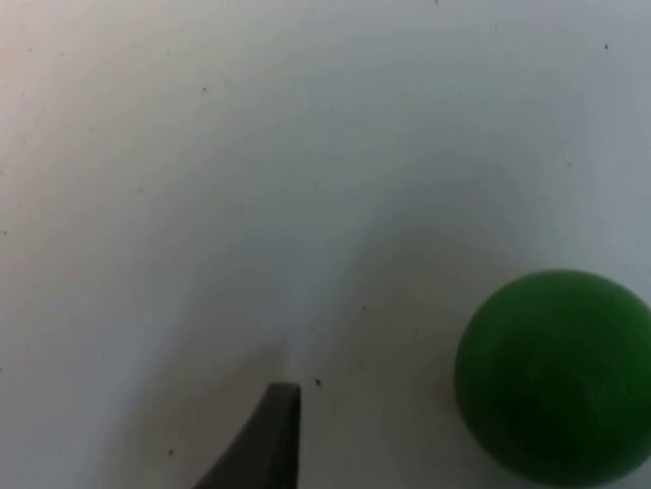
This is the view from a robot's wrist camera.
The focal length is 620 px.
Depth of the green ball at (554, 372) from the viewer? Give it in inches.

~4.2 in.

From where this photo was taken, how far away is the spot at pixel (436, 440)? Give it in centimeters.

~13.8 cm.

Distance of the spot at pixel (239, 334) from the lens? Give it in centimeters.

~14.5 cm.

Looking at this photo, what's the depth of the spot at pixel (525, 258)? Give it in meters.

~0.149 m.

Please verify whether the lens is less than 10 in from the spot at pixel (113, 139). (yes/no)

Yes.

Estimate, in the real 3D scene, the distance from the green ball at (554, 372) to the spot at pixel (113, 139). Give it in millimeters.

~116 mm.

